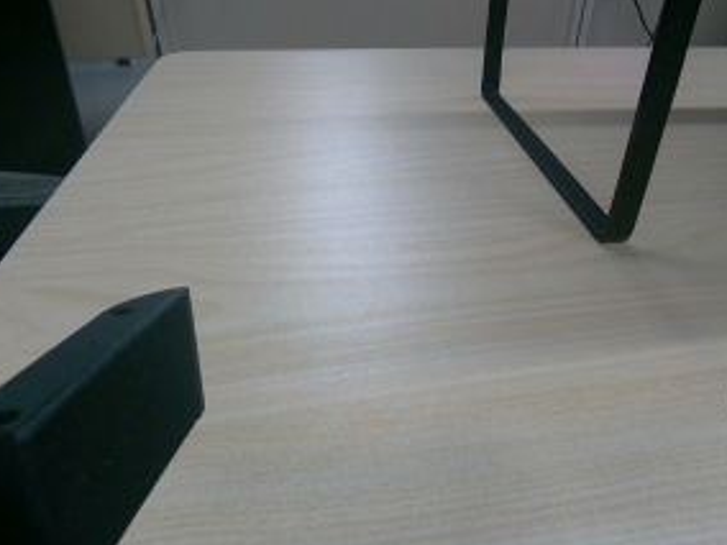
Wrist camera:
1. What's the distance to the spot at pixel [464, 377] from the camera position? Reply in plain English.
From the viewpoint of this photo, the spot at pixel [464, 377] is 18.6 centimeters away.
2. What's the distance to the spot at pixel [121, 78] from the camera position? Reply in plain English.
From the viewpoint of this photo, the spot at pixel [121, 78] is 217.9 centimeters away.
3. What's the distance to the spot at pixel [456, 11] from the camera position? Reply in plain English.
From the viewpoint of this photo, the spot at pixel [456, 11] is 151.4 centimeters away.
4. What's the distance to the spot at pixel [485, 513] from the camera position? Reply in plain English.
From the viewpoint of this photo, the spot at pixel [485, 513] is 14.6 centimeters away.
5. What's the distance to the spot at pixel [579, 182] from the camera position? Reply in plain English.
From the viewpoint of this photo, the spot at pixel [579, 182] is 28.8 centimeters away.
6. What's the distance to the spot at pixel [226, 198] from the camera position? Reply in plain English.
From the viewpoint of this photo, the spot at pixel [226, 198] is 29.0 centimeters away.
